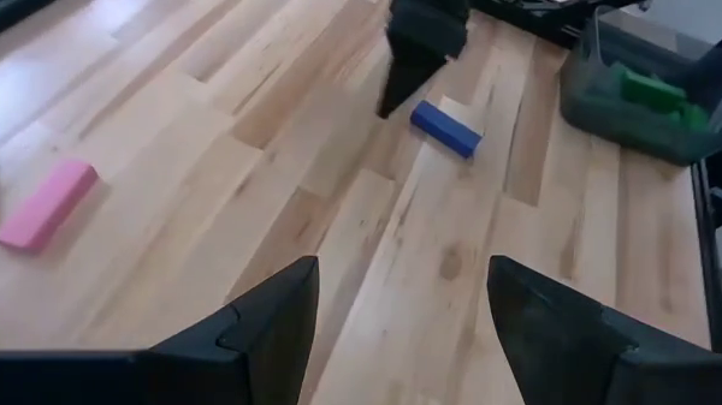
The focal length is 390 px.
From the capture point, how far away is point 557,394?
0.073 meters

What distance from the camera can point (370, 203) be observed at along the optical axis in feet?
1.168

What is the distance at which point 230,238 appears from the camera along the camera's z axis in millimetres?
315

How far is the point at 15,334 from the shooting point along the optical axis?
0.255 metres

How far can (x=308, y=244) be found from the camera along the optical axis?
32.4 centimetres

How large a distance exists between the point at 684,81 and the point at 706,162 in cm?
17.9

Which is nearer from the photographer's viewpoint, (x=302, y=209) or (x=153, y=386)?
(x=153, y=386)

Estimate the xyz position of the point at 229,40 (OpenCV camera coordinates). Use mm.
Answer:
(-144, -178, 431)

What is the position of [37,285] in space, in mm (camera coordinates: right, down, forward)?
(-223, 57, 272)

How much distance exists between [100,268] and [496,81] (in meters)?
0.457

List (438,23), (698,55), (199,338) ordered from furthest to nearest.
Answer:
(698,55) > (438,23) > (199,338)

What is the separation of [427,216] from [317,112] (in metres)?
0.156

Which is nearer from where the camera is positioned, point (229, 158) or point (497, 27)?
point (229, 158)

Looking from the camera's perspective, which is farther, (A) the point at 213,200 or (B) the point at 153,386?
(A) the point at 213,200

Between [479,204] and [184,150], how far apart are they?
278 millimetres

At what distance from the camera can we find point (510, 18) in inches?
21.92

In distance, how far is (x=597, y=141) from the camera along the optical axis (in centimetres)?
46.2

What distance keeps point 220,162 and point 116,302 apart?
0.137 meters

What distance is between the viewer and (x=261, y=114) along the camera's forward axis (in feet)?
1.267

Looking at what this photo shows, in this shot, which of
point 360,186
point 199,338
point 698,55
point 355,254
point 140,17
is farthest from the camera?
point 698,55

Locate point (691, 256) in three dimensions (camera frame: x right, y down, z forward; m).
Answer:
(0.348, 0.057, 0.396)

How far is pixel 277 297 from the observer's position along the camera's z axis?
7.7 centimetres

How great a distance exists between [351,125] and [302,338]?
33.2cm
